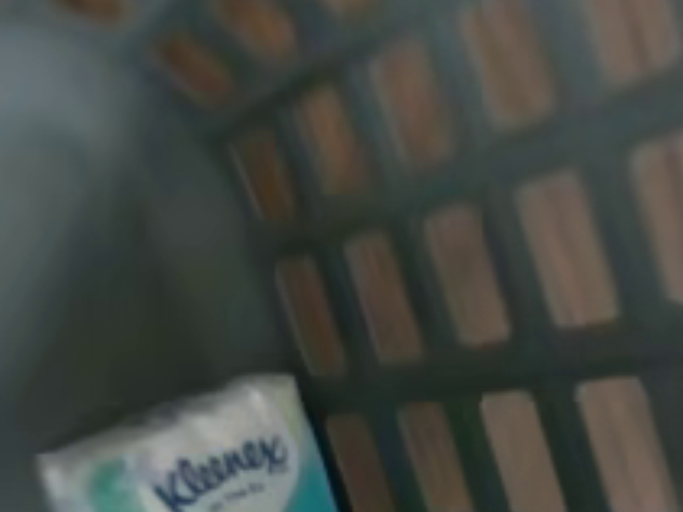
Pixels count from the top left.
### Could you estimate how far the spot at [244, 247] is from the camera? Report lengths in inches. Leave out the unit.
9.3

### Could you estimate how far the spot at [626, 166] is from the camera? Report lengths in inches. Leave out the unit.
6.5

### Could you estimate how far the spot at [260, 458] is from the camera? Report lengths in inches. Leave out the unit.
8.1

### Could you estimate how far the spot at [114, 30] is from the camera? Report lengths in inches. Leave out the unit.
8.6

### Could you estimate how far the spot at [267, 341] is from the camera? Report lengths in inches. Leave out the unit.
9.2

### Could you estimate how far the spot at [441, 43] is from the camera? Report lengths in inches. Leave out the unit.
7.2

